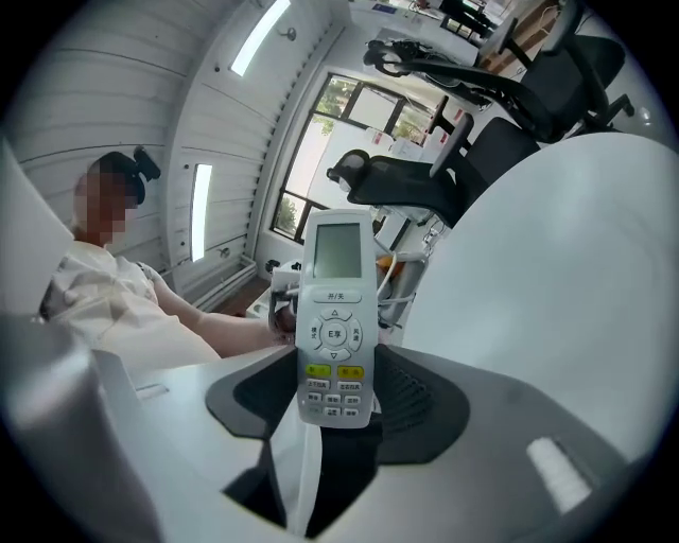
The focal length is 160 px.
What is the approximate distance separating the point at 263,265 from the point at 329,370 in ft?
13.049

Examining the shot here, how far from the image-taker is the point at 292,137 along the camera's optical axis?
2.436 meters

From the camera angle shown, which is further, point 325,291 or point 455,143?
point 455,143

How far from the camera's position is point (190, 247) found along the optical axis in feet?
5.064

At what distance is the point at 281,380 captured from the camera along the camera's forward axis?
70 mm

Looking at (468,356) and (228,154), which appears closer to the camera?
(468,356)

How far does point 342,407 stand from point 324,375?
2.5cm

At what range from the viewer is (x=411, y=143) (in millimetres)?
1823

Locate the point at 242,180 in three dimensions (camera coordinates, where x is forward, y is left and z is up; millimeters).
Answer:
(2281, 1610, 1486)

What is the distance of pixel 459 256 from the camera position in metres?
0.262

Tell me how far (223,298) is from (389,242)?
10.786 feet

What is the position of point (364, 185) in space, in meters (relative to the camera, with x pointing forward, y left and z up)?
(0.823, -0.148, 0.463)

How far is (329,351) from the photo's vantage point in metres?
0.086

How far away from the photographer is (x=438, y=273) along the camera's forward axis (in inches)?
12.20

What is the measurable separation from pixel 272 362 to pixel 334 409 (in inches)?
2.11

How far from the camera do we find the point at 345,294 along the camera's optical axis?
9.4cm

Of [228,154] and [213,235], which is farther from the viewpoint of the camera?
[213,235]
